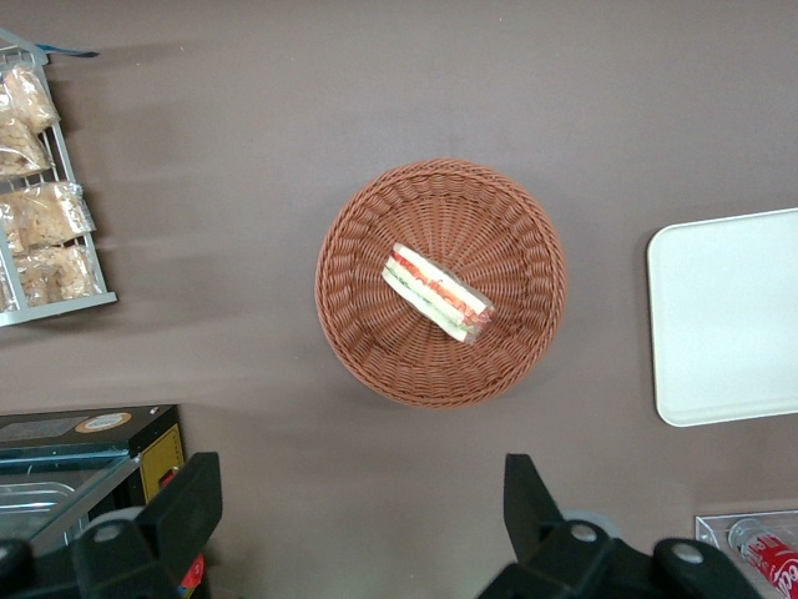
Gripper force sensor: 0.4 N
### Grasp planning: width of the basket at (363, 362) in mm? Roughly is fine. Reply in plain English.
To fit around the basket at (363, 362), the fingers should spread 293 mm.

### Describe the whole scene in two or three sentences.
A round wicker basket holding a wrapped sandwich sits in the middle of a plain grey-brown surface. A grey crate of clear plastic packets is at the upper left, a pale rectangular tray is on the right, and a bottle with a red label is in the lower right corner. Black gripper fingers reach in from the bottom edge, near a dark box with a clear container at the lower left.

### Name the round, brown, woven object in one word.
Basket

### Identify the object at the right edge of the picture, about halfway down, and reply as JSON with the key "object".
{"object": "white tray"}

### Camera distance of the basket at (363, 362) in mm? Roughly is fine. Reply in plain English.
From where the picture was taken, the basket at (363, 362) is about 599 mm away.

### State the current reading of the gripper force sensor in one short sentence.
The gripper force sensor reads 0.4 N.

